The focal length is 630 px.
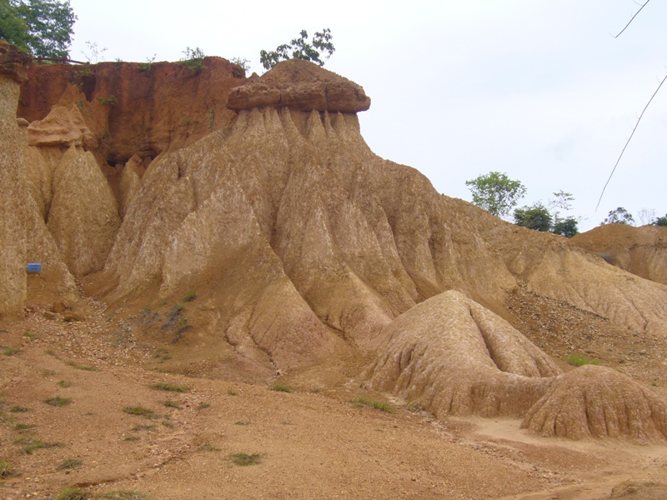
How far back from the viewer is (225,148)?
29578mm

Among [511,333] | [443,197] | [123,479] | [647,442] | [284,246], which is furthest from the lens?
[443,197]

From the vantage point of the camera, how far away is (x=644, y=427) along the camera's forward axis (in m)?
13.9

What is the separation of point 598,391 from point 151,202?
2114 cm

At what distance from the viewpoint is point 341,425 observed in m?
14.5

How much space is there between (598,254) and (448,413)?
35000 mm

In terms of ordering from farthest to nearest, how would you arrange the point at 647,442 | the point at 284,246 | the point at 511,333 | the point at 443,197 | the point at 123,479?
1. the point at 443,197
2. the point at 284,246
3. the point at 511,333
4. the point at 647,442
5. the point at 123,479

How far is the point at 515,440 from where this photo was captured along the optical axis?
13.9 m

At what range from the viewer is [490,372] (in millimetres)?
16672

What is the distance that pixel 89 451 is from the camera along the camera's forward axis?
11.5 m

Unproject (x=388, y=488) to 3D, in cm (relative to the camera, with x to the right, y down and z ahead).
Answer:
(94, 404, 1063)

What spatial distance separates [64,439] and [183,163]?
64.5ft

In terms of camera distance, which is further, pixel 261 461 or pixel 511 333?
pixel 511 333

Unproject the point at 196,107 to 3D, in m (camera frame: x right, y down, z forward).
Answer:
(-7.95, -8.24, 36.47)

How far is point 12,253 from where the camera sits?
2031 centimetres

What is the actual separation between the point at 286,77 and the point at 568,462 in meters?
26.6

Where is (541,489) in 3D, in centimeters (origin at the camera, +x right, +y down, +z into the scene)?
(364, 419, 1099)

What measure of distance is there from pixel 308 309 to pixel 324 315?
3.79ft

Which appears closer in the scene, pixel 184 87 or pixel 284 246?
pixel 284 246

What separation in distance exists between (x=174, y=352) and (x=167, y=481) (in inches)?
443

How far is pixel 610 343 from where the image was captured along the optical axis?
1106 inches

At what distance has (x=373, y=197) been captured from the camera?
29703 millimetres

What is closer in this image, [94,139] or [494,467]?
[494,467]
